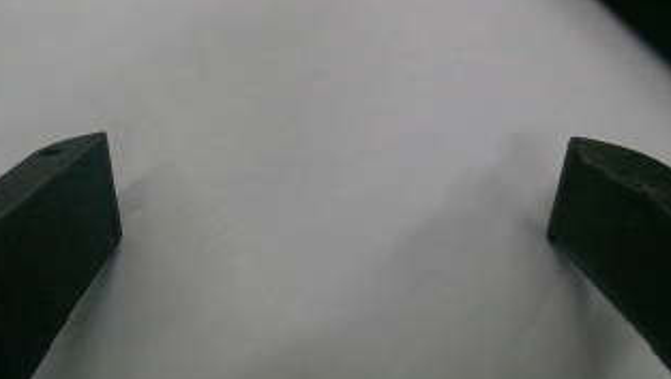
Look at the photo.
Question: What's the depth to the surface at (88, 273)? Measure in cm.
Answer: 7.6 centimetres

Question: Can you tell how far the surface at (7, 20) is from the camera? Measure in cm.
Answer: 11.3 centimetres

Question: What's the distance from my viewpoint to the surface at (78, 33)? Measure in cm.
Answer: 11.3 centimetres

